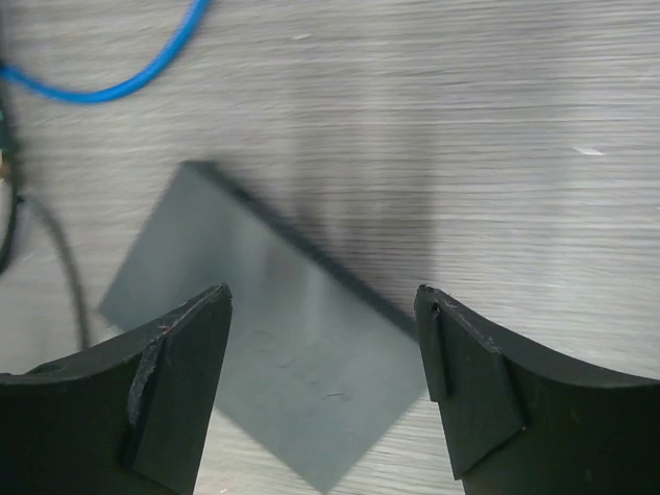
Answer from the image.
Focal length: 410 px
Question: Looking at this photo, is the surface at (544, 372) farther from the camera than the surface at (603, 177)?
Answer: No.

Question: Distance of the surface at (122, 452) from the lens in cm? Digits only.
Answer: 7.4

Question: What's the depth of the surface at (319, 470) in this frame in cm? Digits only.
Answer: 21.1

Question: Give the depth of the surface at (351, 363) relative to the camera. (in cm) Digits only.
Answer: 19.6

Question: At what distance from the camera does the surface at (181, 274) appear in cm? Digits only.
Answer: 20.4

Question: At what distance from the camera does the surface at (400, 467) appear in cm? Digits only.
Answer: 22.9

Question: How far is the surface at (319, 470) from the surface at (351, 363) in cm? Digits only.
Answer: 6.4

